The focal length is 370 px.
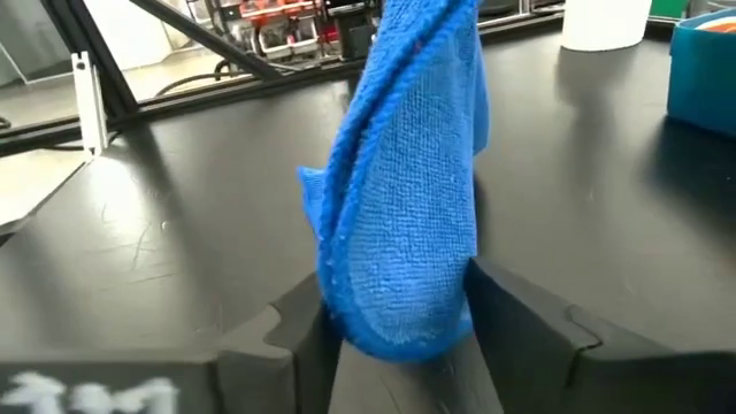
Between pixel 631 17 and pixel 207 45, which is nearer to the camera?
pixel 631 17

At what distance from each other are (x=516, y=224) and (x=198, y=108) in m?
0.483

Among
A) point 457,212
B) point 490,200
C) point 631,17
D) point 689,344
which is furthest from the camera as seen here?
point 631,17

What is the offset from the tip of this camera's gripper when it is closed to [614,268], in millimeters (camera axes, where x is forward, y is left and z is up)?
(70, -109, -10)

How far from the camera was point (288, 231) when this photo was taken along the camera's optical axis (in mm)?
250

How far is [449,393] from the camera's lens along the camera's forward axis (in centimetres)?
14.3

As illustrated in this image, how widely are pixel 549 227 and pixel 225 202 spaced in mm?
232

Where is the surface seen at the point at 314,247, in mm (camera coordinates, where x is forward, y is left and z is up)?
(231, 34, -24)

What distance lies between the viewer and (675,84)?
0.907 feet

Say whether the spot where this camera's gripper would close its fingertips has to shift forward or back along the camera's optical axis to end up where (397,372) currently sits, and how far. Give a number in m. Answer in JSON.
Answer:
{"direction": "forward", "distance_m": 0.045}

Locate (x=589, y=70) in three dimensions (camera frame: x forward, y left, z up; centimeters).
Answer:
(41.0, -24.5, 15.4)

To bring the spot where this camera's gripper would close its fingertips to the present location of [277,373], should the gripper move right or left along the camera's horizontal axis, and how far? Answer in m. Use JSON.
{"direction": "left", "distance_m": 0.023}

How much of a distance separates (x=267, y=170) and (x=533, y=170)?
21.9 centimetres

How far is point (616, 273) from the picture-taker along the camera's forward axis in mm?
177

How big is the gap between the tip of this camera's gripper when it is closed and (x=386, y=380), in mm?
67

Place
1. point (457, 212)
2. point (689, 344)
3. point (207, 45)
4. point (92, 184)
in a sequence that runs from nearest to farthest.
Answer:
point (457, 212)
point (689, 344)
point (92, 184)
point (207, 45)

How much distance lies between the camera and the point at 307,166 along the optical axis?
1.070ft

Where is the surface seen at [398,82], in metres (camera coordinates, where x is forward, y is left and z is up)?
(0.076, -0.006, 0.026)

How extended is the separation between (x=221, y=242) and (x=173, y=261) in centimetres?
3.2

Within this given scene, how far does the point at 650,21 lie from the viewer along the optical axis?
47.5 cm

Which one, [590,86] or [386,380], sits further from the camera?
[590,86]

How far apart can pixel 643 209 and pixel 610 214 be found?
0.060 feet

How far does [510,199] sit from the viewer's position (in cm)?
24.0

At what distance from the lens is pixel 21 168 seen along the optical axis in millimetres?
468

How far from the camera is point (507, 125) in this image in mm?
330

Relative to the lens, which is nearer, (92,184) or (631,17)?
(92,184)

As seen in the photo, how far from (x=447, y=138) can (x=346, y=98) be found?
390 millimetres
